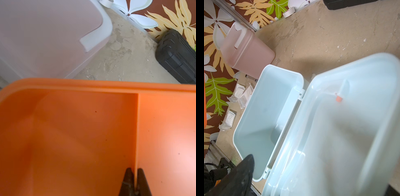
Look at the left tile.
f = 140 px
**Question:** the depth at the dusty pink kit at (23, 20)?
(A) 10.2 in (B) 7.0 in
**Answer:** B

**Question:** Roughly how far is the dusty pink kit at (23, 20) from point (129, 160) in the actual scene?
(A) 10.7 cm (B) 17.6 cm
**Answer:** B

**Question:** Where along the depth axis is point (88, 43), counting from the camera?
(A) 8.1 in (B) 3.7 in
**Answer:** A

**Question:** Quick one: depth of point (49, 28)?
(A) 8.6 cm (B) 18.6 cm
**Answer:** B

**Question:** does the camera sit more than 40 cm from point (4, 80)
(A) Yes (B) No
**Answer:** B

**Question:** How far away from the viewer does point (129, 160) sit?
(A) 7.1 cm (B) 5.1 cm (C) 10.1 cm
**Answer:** C

